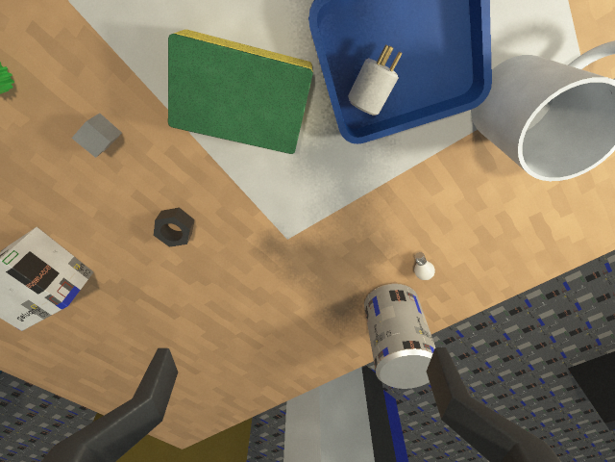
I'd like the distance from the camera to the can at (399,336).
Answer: 39.3 cm
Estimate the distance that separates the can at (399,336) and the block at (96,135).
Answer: 37.2 cm
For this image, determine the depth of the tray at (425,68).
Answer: 30.9 cm
